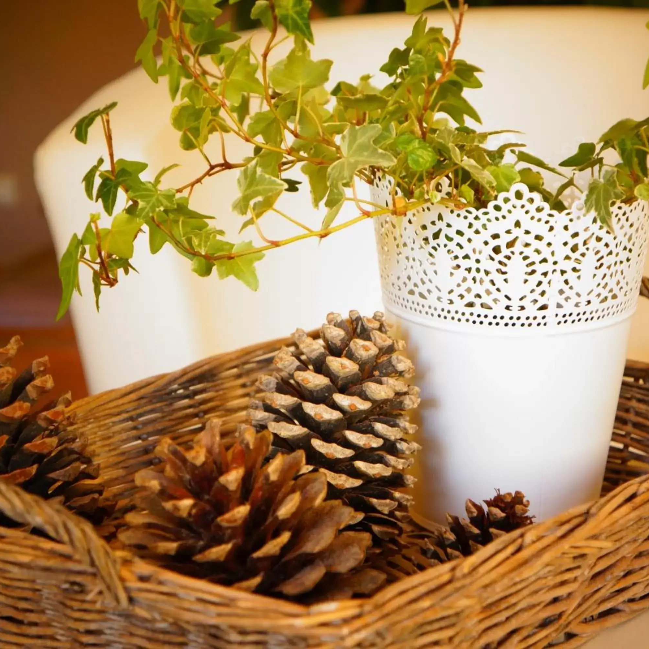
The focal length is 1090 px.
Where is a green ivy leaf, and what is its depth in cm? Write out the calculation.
Location: (69, 275)
Opposite edges: (61, 317), (75, 235)
Apparent span = sqrt((75 - 61)**2 + (317 - 235)**2) = 83 px
True span ~ 3.6 cm
Distance = focal length * true span / apparent span = 1090 * 3.6 / 83 = 47.3 cm
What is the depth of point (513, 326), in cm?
50.9
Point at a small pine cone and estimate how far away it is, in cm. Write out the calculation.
Location: (248, 520)
Opposite edges: (137, 483), (383, 575)
Apparent span = sqrt((383 - 137)**2 + (575 - 483)**2) = 263 px
True span ~ 10.5 cm
Distance = focal length * true span / apparent span = 1090 * 10.5 / 263 = 43.5 cm
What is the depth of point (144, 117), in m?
0.70
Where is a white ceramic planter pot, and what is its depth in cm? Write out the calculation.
Location: (513, 342)
Opposite edges: (507, 193), (539, 518)
Apparent span = sqrt((539 - 507)**2 + (518 - 193)**2) = 327 px
True span ~ 15.6 cm
Distance = focal length * true span / apparent span = 1090 * 15.6 / 327 = 52.0 cm
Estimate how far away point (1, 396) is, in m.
0.50
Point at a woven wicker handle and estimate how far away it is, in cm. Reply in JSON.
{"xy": [19, 514], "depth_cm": 41.0}
